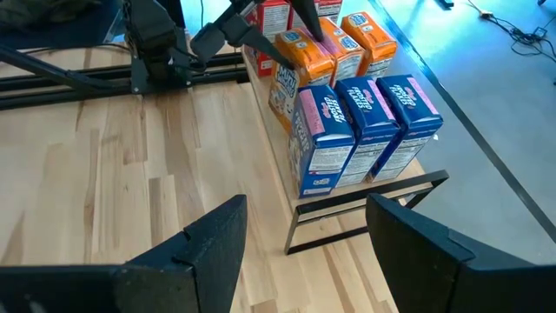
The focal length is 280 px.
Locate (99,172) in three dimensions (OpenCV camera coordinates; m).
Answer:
(-0.334, 0.029, 0.507)

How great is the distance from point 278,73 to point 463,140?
1.836m

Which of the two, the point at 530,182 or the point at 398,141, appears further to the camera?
the point at 530,182

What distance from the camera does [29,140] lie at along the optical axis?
0.528 meters

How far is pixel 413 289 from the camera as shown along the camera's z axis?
74 mm

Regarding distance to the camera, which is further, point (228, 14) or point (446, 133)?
point (446, 133)

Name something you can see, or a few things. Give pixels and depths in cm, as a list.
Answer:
- orange boxes (322,52): 32.0 cm
- blue boxes (365,130): 26.6 cm

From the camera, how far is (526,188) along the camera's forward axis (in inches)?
64.50

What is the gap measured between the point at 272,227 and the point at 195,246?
16.85 inches

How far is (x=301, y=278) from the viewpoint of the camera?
0.442m

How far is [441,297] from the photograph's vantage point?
2.49 inches

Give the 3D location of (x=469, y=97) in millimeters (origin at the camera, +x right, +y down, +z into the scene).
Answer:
(1341, -425, 2019)

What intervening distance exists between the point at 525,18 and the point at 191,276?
3758 mm

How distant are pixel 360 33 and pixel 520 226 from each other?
5.675 ft

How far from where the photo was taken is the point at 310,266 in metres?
0.453

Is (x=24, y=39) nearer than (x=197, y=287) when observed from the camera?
No

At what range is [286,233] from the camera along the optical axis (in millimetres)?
479

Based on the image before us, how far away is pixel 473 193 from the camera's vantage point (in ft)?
5.199
